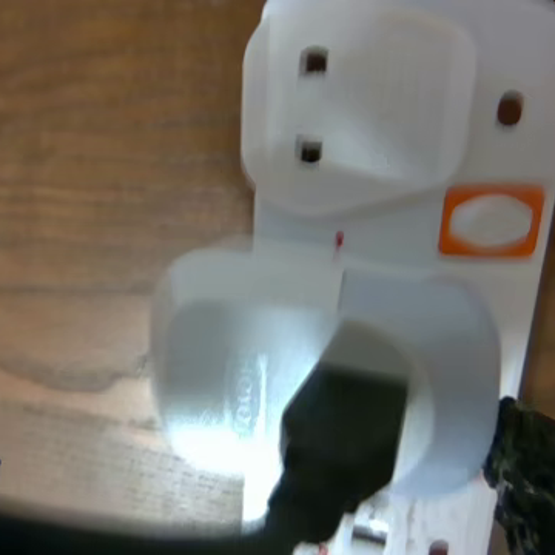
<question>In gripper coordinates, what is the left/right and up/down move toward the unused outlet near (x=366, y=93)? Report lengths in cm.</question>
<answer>Right: 3.1 centimetres, then up: 6.2 centimetres</answer>
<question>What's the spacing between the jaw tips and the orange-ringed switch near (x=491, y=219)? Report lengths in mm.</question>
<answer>74 millimetres</answer>
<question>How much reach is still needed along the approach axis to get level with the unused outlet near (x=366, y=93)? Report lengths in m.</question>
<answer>0.037 metres</answer>
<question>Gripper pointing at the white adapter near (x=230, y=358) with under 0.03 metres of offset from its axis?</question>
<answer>Yep</answer>
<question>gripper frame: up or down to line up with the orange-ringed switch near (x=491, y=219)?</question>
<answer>Up</answer>
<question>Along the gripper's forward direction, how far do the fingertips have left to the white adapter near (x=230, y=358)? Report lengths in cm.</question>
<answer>0.9 centimetres</answer>
